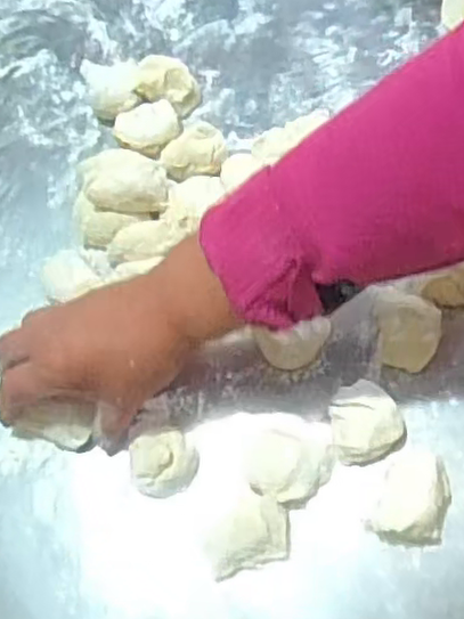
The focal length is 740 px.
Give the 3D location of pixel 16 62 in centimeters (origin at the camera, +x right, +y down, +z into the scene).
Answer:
(-18.5, -21.6, 64.8)

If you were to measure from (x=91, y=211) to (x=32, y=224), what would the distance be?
0.066 m

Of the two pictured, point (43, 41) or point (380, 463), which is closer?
point (380, 463)

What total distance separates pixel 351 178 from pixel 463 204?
2.25 inches

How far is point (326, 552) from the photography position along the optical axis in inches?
19.41

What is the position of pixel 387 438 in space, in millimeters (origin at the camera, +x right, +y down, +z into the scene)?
(107, 87, 503)

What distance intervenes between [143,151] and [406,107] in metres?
0.298

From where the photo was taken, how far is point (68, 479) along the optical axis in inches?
20.57

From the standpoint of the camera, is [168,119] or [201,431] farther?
[168,119]

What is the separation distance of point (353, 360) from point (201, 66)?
0.289 metres

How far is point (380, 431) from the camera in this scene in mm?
504

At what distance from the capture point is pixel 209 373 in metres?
0.547

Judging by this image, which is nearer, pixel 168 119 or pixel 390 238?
pixel 390 238

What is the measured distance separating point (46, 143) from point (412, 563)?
42.9 cm

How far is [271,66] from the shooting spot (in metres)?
0.626

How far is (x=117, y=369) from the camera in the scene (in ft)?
1.501

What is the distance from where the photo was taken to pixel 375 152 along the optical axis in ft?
1.152

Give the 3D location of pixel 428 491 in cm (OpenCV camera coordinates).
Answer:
(12.9, 11.8, 48.1)

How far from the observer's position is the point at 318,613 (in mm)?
483

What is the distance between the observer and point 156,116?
59.9 centimetres

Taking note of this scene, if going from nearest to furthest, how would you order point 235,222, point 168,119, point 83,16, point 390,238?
point 390,238 < point 235,222 < point 168,119 < point 83,16

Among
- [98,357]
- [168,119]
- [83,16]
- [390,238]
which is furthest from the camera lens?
[83,16]

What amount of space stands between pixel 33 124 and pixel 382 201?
0.378m
